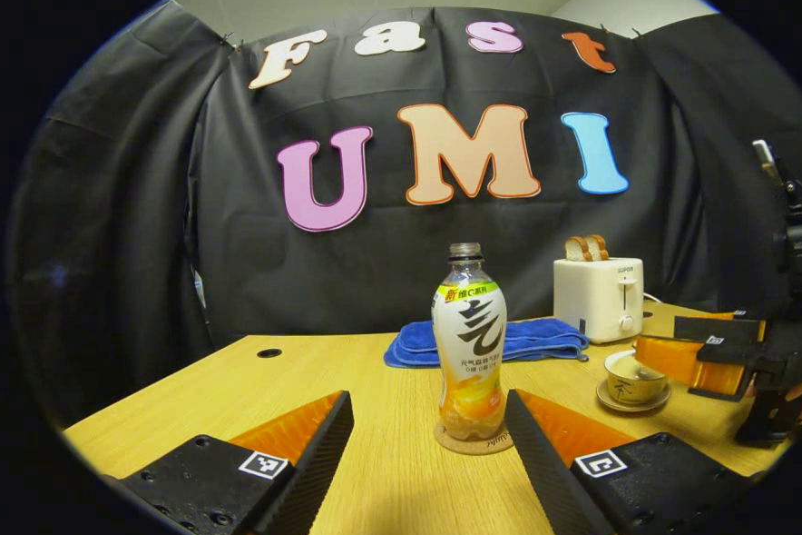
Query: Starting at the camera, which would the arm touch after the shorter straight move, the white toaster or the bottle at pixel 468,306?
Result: the bottle
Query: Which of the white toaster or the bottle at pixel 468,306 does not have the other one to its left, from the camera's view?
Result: the bottle
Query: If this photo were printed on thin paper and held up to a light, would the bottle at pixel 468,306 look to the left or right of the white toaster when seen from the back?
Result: right
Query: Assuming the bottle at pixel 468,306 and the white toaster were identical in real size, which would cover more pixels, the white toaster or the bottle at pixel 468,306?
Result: the bottle
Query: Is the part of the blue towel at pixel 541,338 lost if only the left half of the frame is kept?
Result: yes
